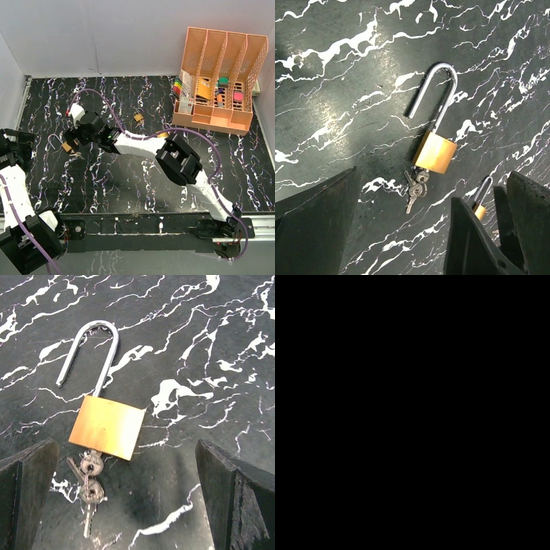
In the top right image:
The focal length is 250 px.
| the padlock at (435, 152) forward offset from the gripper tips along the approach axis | 106 mm |
